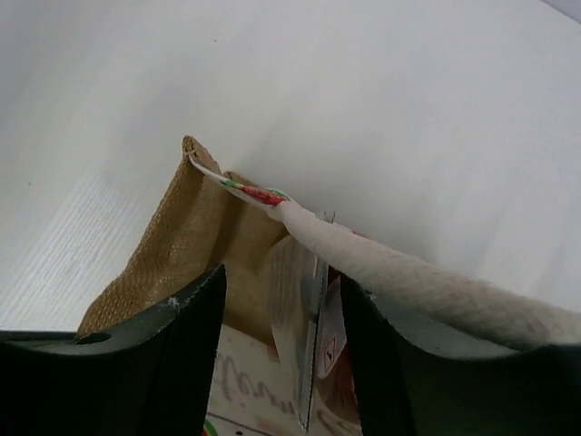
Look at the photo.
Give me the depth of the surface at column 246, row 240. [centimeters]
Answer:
Approximately 30.5 centimeters.
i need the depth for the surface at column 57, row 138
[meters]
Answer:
Approximately 0.303 meters.
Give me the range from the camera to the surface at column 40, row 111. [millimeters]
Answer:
Approximately 304 millimeters.
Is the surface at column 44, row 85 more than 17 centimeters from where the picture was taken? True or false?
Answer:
True.
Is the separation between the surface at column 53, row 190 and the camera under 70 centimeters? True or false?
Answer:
True.
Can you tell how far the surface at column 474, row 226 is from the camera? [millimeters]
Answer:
Approximately 324 millimeters.
